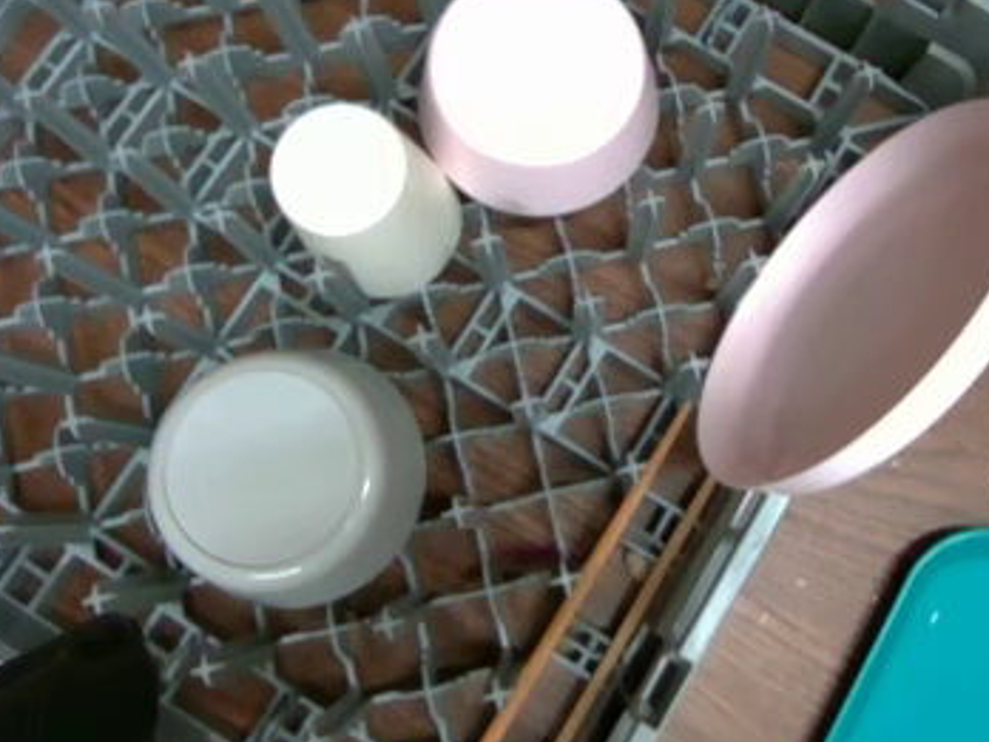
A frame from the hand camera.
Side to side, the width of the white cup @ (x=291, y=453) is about 11.2 cm.
